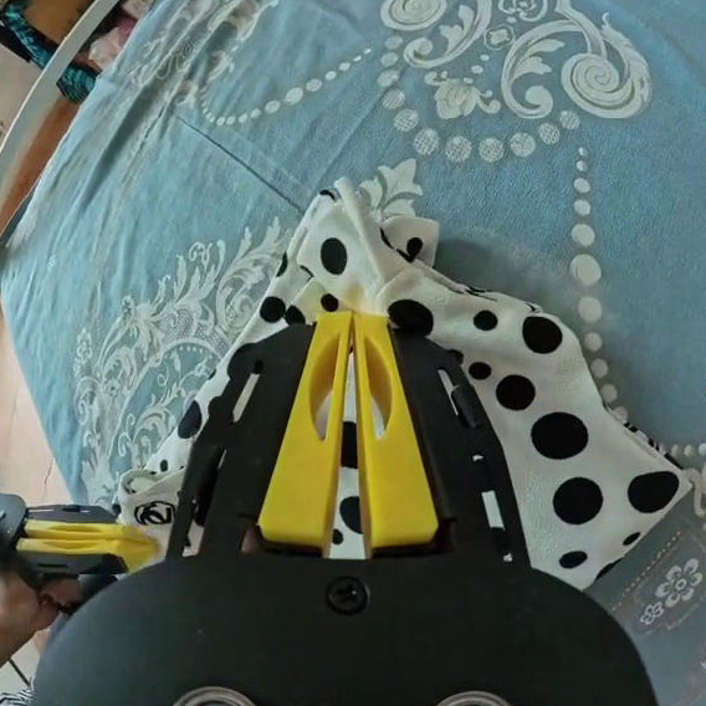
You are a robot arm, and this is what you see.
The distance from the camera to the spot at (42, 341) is 41 centimeters.
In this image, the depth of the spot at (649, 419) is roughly 18 centimeters.
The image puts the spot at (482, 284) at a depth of 22 centimeters.
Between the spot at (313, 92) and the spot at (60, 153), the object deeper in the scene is the spot at (60, 153).
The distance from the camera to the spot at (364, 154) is 25 centimeters.
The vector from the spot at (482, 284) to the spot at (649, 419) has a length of 15 centimeters.
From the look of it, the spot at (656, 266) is 17 centimeters from the camera.
